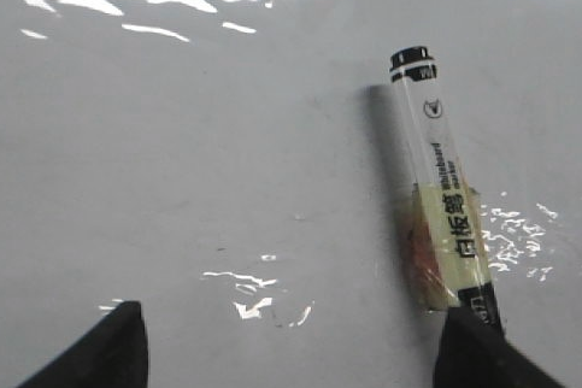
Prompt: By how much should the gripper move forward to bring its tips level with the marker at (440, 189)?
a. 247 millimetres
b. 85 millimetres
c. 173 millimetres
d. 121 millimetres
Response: b

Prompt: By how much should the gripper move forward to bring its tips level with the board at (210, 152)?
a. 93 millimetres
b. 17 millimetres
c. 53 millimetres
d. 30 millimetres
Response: a

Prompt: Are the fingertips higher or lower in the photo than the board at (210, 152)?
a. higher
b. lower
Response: b

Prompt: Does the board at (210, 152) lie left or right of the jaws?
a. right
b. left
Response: b

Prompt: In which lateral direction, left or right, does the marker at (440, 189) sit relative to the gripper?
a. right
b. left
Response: a

